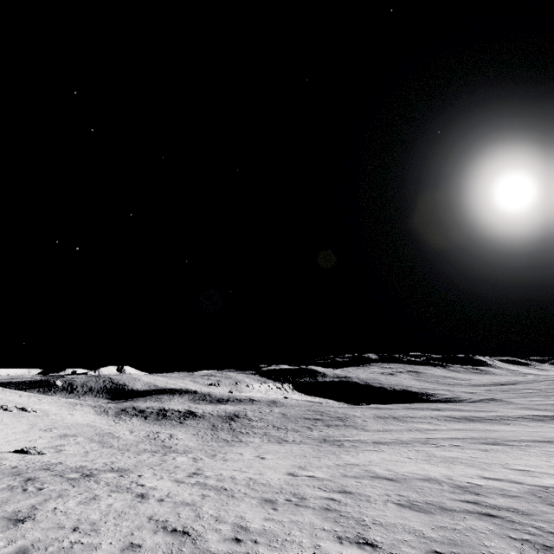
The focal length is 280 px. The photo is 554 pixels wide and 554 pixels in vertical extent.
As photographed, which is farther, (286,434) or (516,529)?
(286,434)

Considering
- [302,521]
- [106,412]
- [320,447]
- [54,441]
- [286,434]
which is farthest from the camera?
[106,412]

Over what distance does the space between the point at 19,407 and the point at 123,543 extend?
1964 inches

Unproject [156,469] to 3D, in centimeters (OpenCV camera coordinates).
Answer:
(-655, 1044, 1502)

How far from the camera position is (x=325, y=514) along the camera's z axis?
7.43 metres

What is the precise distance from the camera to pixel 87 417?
46.3 m

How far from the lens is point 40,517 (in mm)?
7004

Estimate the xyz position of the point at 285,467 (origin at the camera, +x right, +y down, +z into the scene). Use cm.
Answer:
(44, 1024, 1486)

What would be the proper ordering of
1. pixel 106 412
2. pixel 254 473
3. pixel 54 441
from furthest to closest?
1. pixel 106 412
2. pixel 54 441
3. pixel 254 473

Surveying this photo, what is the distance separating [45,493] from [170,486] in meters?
3.94

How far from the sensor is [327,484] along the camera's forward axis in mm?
10695

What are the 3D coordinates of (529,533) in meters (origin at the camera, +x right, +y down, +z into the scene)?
(5.74, 5.84, 6.30)

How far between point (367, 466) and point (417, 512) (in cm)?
762

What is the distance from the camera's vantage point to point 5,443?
22.9 metres

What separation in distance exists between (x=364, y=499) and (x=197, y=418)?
48399 millimetres

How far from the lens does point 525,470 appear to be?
1222cm

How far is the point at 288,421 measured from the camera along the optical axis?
47.0 meters

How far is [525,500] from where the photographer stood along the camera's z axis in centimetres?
843

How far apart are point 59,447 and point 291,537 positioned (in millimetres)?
27384

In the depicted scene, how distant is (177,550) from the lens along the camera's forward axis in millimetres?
5488

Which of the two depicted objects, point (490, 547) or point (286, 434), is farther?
point (286, 434)

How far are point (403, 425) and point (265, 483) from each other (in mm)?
39677

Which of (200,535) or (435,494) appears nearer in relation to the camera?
(200,535)
